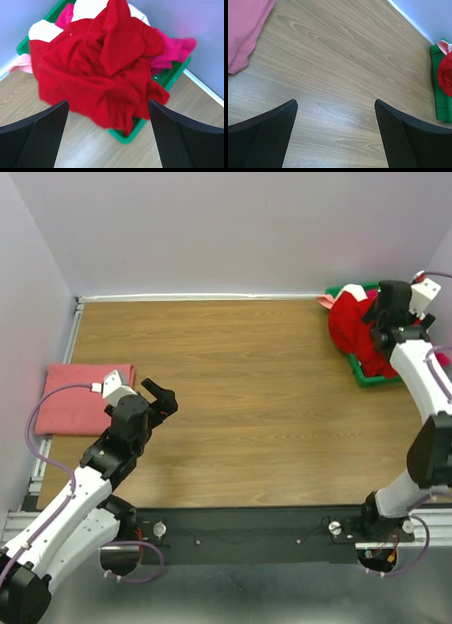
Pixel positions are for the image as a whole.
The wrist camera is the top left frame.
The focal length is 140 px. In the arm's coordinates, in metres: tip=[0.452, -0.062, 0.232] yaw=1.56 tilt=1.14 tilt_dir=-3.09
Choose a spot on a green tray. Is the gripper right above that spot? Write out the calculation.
Green tray: at (126, 138)
Where the gripper would land: (118, 111)
Offset right in the picture ≈ 0.013 m
Offset up in the picture ≈ -0.052 m
Picture right, in the arm's axes = (cos(yaw), sin(yaw)) = (cos(1.56), sin(1.56)) = (0.011, 1.000)
Picture up, in the arm's axes = (-sin(yaw), cos(yaw)) = (-1.000, 0.011)
Move = offset right × picture right + offset up × picture up = 0.013 × (0.011, 1.000) + (-0.052) × (-1.000, 0.011) = (0.052, 0.012) m
Target = tip + move = (0.452, -0.062) + (0.052, 0.012) = (0.504, -0.050) m
Length of the move = √(0.052² + 0.012²) = 0.053 m
Lined up (within 0.02 m)? 0.053 ≥ 0.02, so no
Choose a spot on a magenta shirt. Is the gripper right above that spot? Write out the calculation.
Magenta shirt: at (171, 52)
Where the gripper would land: (118, 111)
Offset right in the picture ≈ 0.116 m
Offset up in the picture ≈ 0.120 m
Picture right, in the arm's axes = (cos(yaw), sin(yaw)) = (cos(1.56), sin(1.56)) = (0.011, 1.000)
Picture up, in the arm's axes = (-sin(yaw), cos(yaw)) = (-1.000, 0.011)
Move = offset right × picture right + offset up × picture up = 0.116 × (0.011, 1.000) + 0.120 × (-1.000, 0.011) = (-0.119, 0.117) m
Target = tip + move = (0.452, -0.062) + (-0.119, 0.117) = (0.333, 0.055) m
Length of the move = √((-0.119)² + 0.117²) = 0.167 m
Lined up (within 0.02 m)? 0.167 ≥ 0.02, so no
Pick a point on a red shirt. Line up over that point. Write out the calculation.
Red shirt: at (101, 66)
Where the gripper would land: (118, 111)
Offset right in the picture ≈ -0.022 m
Offset up in the picture ≈ 0.074 m
Picture right, in the arm's axes = (cos(yaw), sin(yaw)) = (cos(1.56), sin(1.56)) = (0.011, 1.000)
Picture up, in the arm's axes = (-sin(yaw), cos(yaw)) = (-1.000, 0.011)
Move = offset right × picture right + offset up × picture up = -0.022 × (0.011, 1.000) + 0.074 × (-1.000, 0.011) = (-0.074, -0.021) m
Target = tip + move = (0.452, -0.062) + (-0.074, -0.021) = (0.378, -0.083) m
Length of the move = √((-0.074)² + (-0.021)²) = 0.077 m
Lined up before moving (within 0.02 m)? 0.077 ≥ 0.02, so no
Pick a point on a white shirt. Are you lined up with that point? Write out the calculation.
White shirt: at (87, 8)
Where the gripper would land: (118, 111)
Offset right in the picture ≈ -0.051 m
Offset up in the picture ≈ 0.198 m
Picture right, in the arm's axes = (cos(yaw), sin(yaw)) = (cos(1.56), sin(1.56)) = (0.011, 1.000)
Picture up, in the arm's axes = (-sin(yaw), cos(yaw)) = (-1.000, 0.011)
Move = offset right × picture right + offset up × picture up = -0.051 × (0.011, 1.000) + 0.198 × (-1.000, 0.011) = (-0.199, -0.049) m
Target = tip + move = (0.452, -0.062) + (-0.199, -0.049) = (0.253, -0.111) m
Length of the move = √((-0.199)² + (-0.049)²) = 0.205 m
Lined up (within 0.02 m)? 0.205 ≥ 0.02, so no
